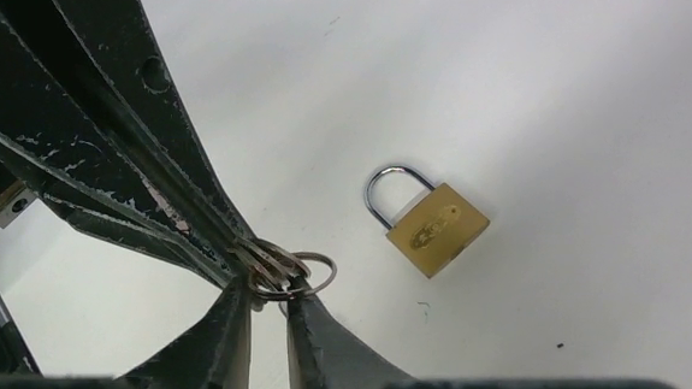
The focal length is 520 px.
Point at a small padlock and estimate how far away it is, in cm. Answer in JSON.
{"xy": [443, 224], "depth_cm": 42.2}
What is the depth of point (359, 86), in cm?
50.8
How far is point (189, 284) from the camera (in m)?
0.490
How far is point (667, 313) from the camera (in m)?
0.364
